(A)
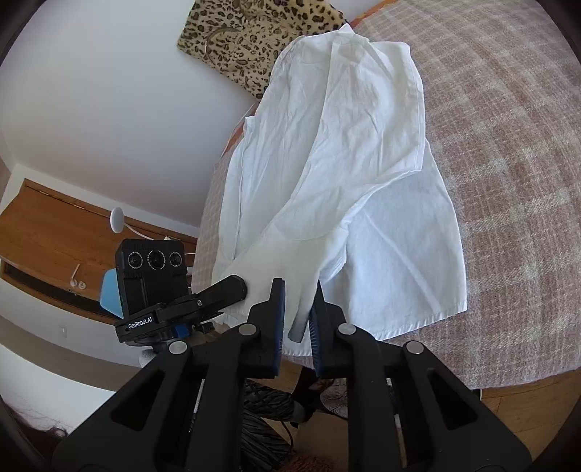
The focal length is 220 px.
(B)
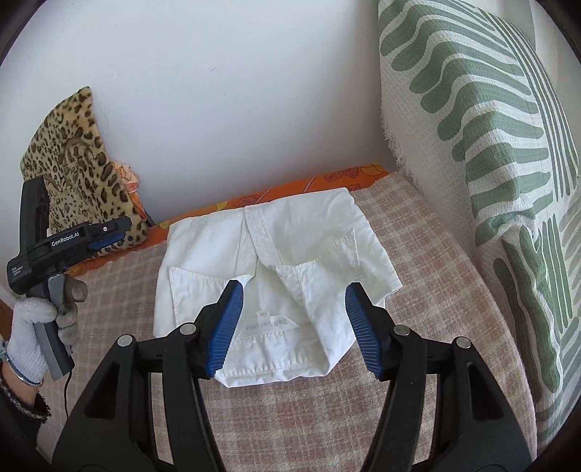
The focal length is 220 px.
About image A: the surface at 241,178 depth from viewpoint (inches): 20
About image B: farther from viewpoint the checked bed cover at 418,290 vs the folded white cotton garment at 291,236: folded white cotton garment
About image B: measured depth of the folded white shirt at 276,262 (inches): 10
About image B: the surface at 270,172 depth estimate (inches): 20
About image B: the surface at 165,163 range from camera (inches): 18
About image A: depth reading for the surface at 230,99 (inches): 28
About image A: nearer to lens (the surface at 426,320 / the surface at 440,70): surface at 426,320
